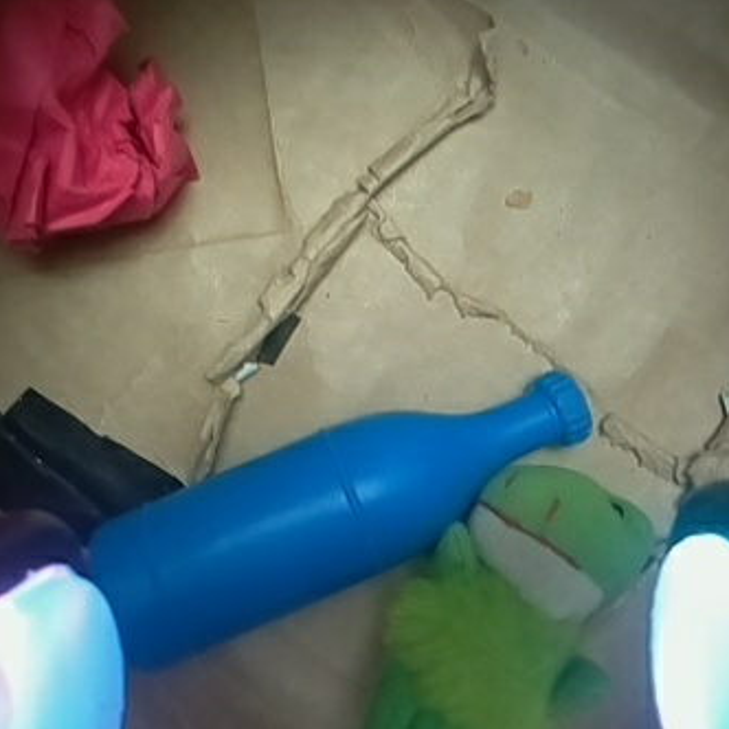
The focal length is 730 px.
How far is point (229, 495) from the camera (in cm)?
15.2
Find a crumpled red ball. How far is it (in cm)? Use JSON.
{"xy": [55, 117], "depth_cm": 14.0}
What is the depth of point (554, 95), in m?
0.178
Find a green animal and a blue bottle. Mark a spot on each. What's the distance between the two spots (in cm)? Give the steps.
Green animal: at (503, 631), depth ≈ 14.2 cm
Blue bottle: at (319, 521), depth ≈ 14.9 cm
Gap across the image ≈ 4.2 cm
Depth gap = 14.9 - 14.2 = 0.7 cm
Straight-line distance = √(gap across the image² + depth gap²) = √(4.2² + 0.7²) = 4.3 cm
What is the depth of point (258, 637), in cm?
17.0
